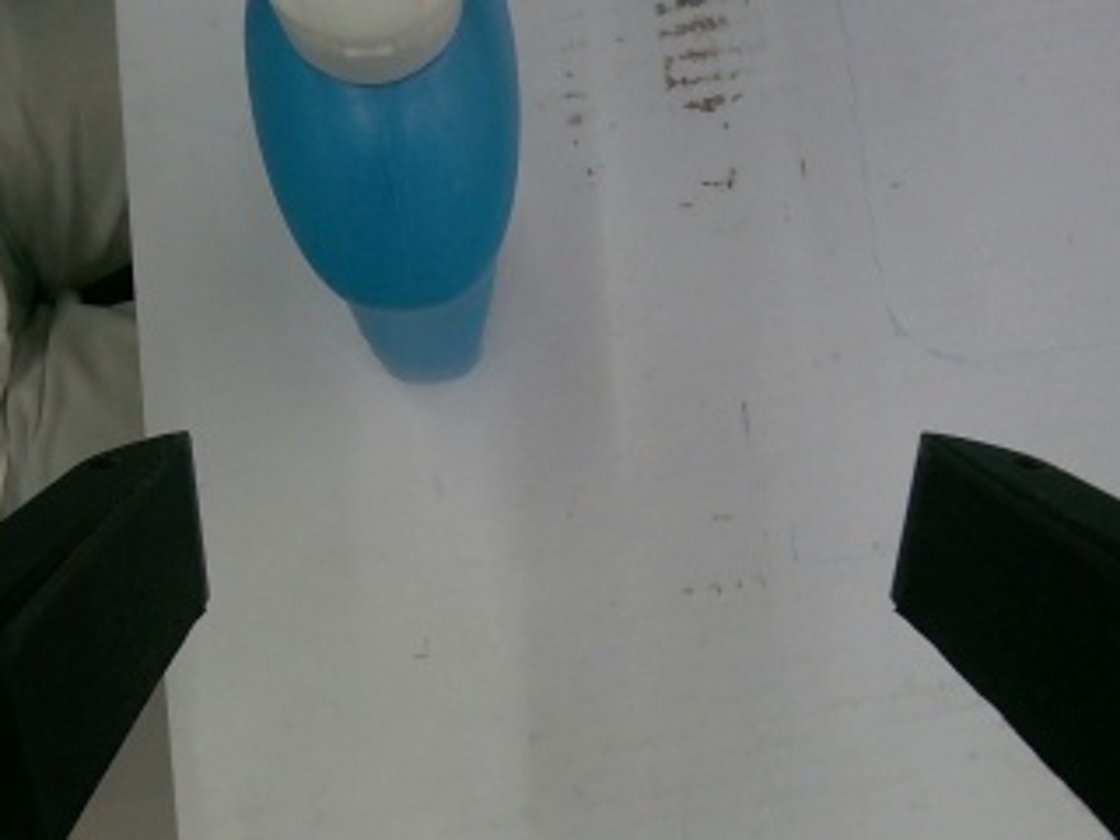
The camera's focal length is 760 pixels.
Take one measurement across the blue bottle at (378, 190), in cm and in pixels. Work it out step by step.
Physical size ≈ 4.7 cm
Endpoints: (274, 190), (512, 190)
Size in the image = 512 - 274 = 238 px
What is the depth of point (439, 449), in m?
0.302
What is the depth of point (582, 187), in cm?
31.0
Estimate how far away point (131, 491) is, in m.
0.080
